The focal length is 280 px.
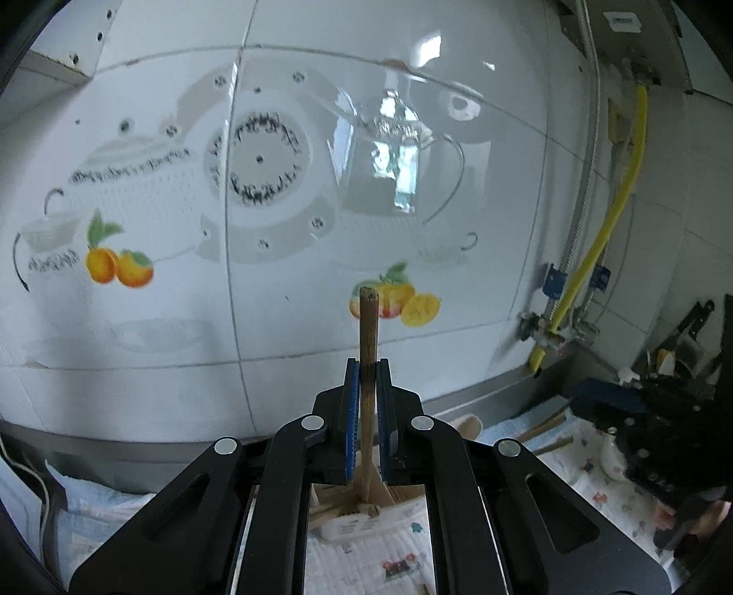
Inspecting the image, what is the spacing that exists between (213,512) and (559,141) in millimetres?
436

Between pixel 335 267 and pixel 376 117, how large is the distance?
12.3 centimetres

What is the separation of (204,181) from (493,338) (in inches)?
14.68

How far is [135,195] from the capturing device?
0.14 metres

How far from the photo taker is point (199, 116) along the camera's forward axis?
0.439 feet

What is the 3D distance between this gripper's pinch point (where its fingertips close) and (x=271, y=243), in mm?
120

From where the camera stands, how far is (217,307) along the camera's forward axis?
0.20 metres

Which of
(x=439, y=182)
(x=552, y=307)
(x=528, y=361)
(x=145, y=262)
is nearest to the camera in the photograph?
(x=145, y=262)

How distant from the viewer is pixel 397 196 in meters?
0.22

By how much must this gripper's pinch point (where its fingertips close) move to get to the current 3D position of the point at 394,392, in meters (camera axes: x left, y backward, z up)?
(-0.010, 0.031, 0.000)

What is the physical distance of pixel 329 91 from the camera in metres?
0.16

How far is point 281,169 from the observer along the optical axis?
17.5 centimetres

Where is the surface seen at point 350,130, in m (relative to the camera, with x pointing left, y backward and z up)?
(0.013, -0.180, 0.121)

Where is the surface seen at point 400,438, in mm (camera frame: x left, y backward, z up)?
(-9, -76, -43)

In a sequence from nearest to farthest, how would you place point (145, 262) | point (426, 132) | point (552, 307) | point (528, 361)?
point (145, 262), point (426, 132), point (552, 307), point (528, 361)

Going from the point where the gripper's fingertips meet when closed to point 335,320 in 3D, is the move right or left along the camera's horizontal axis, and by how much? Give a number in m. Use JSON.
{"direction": "left", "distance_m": 0.029}

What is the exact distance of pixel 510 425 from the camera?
17.38 inches

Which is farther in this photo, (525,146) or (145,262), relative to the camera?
(525,146)

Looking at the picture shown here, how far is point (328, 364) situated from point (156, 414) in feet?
0.64

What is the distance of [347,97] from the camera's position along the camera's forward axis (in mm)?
168

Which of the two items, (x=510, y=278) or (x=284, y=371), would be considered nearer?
(x=284, y=371)

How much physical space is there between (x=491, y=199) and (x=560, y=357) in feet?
1.33

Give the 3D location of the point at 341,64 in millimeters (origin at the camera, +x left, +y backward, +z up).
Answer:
(20, -154, 168)

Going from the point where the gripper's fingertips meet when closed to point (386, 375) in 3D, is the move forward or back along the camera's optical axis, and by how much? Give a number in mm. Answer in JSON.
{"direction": "back", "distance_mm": 21}

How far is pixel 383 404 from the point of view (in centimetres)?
9.2

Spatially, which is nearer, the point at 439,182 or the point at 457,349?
the point at 439,182

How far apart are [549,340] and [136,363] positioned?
48.2cm
